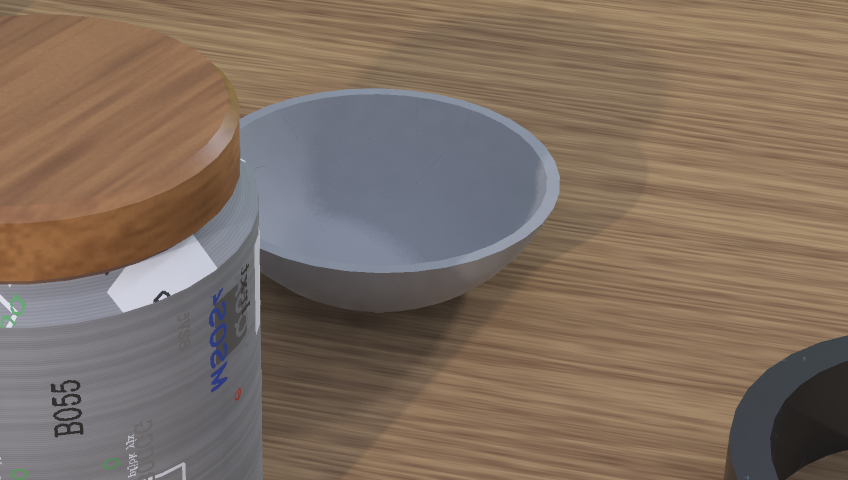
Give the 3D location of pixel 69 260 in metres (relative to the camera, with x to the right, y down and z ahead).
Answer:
(-0.057, 0.003, 0.347)

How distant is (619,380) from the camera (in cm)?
46.9

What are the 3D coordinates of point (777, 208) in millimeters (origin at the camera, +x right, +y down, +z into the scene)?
(88, -8, 533)

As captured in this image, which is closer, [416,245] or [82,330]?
[82,330]

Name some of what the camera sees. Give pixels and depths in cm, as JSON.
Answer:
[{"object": "bowl", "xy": [392, 195], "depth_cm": 52.3}]

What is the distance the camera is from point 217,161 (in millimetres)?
361

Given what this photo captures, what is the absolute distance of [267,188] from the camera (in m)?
0.512

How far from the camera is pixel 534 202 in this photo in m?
0.495

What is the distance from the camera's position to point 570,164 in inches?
21.60

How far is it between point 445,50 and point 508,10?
0.106 feet

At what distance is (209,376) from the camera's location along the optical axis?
0.374m

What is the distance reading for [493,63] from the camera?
1.952 feet

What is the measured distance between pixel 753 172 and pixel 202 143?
0.224 m

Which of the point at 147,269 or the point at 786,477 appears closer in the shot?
the point at 147,269

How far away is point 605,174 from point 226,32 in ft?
0.415

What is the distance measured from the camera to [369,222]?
0.514 metres

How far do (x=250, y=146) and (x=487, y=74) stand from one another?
101mm

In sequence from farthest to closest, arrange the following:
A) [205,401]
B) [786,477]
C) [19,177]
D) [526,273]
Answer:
[526,273] → [786,477] → [205,401] → [19,177]
